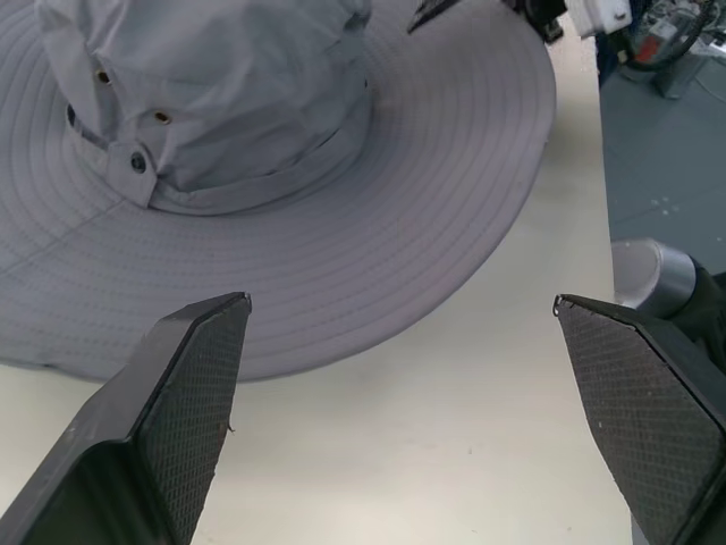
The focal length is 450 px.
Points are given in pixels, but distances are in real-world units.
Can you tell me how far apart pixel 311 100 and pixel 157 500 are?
0.194 meters

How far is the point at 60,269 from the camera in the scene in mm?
194

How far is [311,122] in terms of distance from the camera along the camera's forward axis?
223 mm

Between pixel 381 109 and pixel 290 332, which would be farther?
pixel 381 109

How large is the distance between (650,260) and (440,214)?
276 mm

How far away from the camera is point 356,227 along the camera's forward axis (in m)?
0.225

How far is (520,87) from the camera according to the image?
0.831 feet

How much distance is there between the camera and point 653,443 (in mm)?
69

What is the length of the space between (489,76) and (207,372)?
0.257m

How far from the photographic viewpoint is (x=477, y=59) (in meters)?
0.278

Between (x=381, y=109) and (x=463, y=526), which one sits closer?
(x=463, y=526)

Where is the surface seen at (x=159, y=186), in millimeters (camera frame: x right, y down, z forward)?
(-100, -44, 221)

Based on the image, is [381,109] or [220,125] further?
[381,109]

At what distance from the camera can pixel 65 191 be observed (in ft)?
0.725

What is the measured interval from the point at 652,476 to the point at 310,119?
0.200 m

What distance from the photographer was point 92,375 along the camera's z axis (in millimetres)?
163

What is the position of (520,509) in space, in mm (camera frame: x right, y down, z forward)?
(70, 103, 196)

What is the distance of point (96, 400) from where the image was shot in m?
0.063

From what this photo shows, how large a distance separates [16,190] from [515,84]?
269mm

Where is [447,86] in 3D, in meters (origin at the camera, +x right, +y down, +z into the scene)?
(0.053, -0.117, 0.275)
